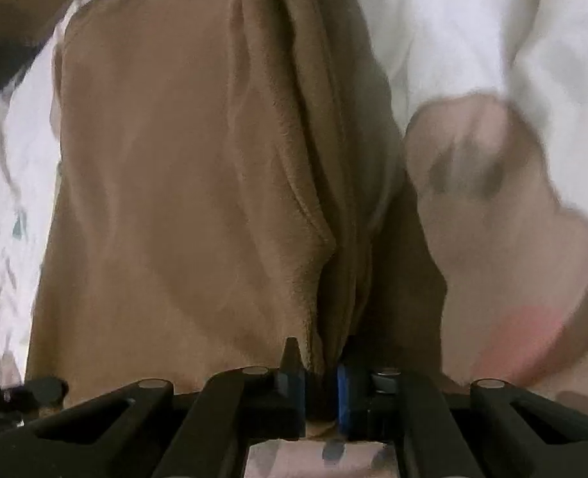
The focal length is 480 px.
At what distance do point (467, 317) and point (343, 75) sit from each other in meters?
0.128

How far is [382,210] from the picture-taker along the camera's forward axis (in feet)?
0.626

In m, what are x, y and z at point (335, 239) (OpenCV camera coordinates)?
(0.013, 0.000, 0.151)

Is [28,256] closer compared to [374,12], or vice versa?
[374,12]

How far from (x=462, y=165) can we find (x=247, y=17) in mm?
108

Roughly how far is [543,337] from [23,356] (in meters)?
0.479

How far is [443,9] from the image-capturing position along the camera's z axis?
7.27 inches

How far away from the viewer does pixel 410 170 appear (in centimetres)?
18.6

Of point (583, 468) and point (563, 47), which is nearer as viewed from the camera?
point (583, 468)

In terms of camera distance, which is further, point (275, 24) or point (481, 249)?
point (275, 24)

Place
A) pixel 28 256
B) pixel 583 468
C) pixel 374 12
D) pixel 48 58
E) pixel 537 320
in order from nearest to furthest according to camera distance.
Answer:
1. pixel 583 468
2. pixel 537 320
3. pixel 374 12
4. pixel 28 256
5. pixel 48 58

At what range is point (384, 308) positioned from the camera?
0.183 meters

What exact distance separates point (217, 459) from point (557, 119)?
0.513ft

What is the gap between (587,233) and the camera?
138mm

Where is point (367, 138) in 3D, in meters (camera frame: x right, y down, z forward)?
(0.032, -0.044, 0.202)

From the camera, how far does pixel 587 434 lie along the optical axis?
0.066m

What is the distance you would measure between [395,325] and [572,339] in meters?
0.068

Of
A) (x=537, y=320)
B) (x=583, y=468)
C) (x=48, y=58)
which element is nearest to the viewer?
(x=583, y=468)

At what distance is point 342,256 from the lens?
15.2 cm

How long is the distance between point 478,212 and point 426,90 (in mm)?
58

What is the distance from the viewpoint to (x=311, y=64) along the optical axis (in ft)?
0.562

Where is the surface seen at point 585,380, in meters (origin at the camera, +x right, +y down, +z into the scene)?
(0.095, 0.047, 0.131)

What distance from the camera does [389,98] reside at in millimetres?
200
